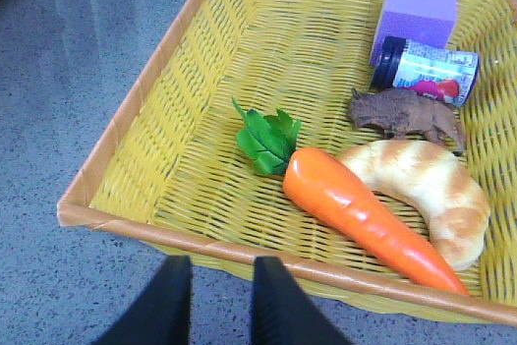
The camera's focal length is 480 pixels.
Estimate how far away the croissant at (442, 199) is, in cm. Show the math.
Actual size ≈ 9.1 cm
Opposite edges: (381, 141), (484, 238)
Size in pixels = √((484 - 381)² + (238 - 141)²) = 141 px
Distance from the camera = focal length · actual size / size in pixels = 480 · 9.1 / 141 = 31.0 cm
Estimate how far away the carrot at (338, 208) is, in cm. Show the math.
Actual size ≈ 3.7 cm
Opposite edges: (325, 223), (363, 182)
Size in pixels = √((363 - 325)² + (223 - 182)²) = 56 px
Distance from the camera = focal length · actual size / size in pixels = 480 · 3.7 / 56 = 31.7 cm
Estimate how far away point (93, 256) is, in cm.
32.0
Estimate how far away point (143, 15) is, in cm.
50.8
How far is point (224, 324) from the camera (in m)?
0.290
